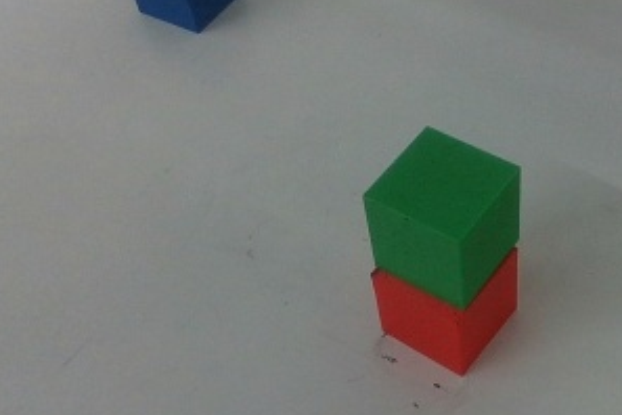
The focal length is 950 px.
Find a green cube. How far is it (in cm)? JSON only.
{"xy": [440, 202], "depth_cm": 39.9}
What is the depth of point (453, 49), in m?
0.613
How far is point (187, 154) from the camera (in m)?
0.567
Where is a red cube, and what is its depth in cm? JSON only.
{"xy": [440, 330], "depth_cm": 45.1}
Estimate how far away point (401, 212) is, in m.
0.398
